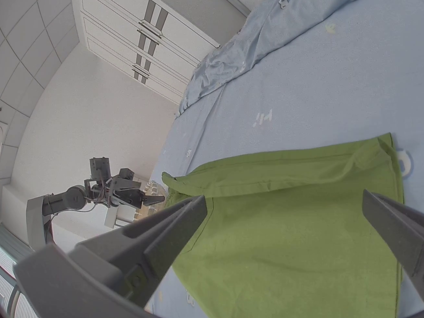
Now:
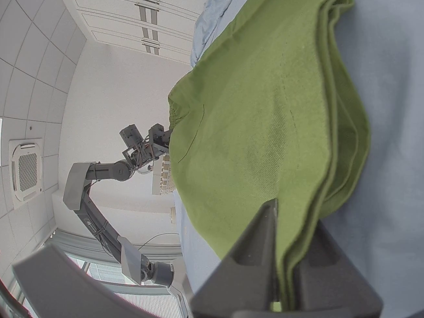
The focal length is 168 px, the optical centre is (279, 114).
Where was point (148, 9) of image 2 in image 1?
[148, 39]
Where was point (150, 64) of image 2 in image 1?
[134, 91]
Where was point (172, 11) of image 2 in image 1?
[172, 49]
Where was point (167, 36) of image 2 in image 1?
[159, 70]
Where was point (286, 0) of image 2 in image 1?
[354, 173]
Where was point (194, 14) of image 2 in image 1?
[193, 58]
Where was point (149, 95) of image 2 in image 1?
[124, 121]
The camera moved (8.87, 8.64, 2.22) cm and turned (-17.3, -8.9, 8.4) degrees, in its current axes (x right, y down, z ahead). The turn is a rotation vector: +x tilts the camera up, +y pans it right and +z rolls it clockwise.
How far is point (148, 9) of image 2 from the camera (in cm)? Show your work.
Match in image 1: (148, 39)
Lens distortion: too large to triangulate
Depth: about 113.6 cm
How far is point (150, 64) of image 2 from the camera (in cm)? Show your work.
Match in image 1: (134, 91)
Lens distortion: too large to triangulate
Depth: about 212.3 cm
